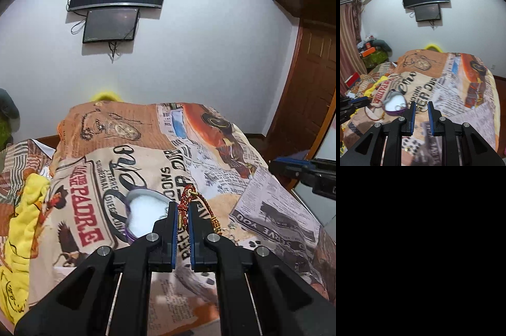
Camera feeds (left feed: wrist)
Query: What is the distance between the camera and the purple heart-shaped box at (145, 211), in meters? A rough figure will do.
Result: The purple heart-shaped box at (145, 211) sits about 0.25 meters away.
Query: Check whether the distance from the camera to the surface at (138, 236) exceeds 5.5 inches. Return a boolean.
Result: True
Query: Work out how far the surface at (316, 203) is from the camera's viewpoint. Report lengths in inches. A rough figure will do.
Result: Somewhere near 33 inches.
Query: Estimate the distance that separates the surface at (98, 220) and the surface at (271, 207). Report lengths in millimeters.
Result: Around 370 millimeters.
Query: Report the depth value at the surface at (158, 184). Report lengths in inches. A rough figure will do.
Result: Maybe 13 inches.
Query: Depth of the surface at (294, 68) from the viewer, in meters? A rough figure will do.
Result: Approximately 1.22 meters.
